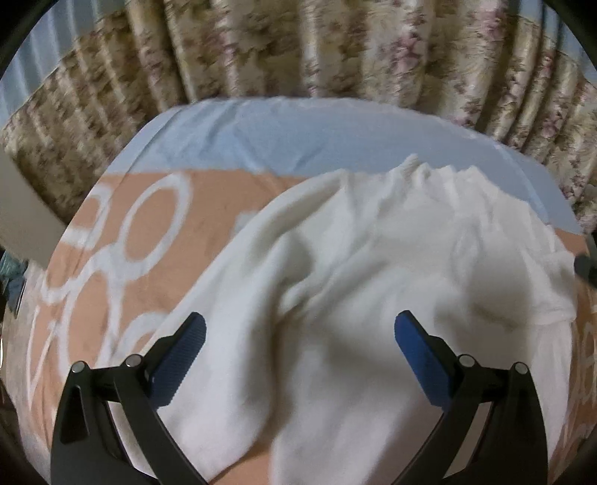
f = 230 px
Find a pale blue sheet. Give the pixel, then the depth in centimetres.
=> (298, 134), 30.4 centimeters
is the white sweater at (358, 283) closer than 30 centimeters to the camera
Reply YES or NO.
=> YES.
